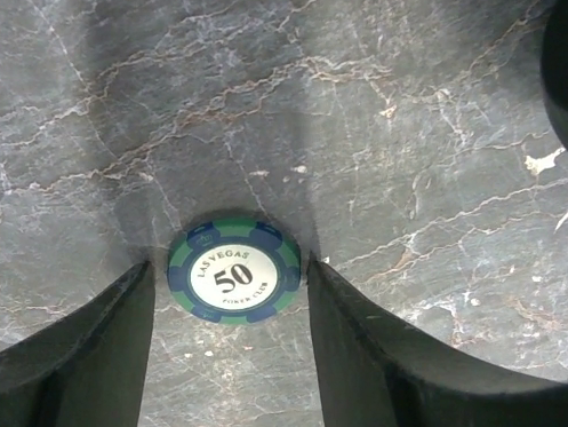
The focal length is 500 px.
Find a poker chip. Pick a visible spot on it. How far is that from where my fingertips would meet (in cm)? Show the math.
Where the fingertips would meet: at (230, 271), depth ≈ 14.9 cm
Poker chip: at (234, 258), depth ≈ 14.4 cm
Ahead = object depth − fingertip depth = 14.4 − 14.9 = -0.5 cm
Right of the fingertips ≈ 0.1 cm
Down from the fingertips ≈ -0.4 cm
Distance = √(ahead² + right² + down²) = √((-0.5)² + 0.1² + (-0.4)²) = 0.6 cm
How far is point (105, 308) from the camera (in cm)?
10.2
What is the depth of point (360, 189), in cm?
13.5
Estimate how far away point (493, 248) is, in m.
0.15
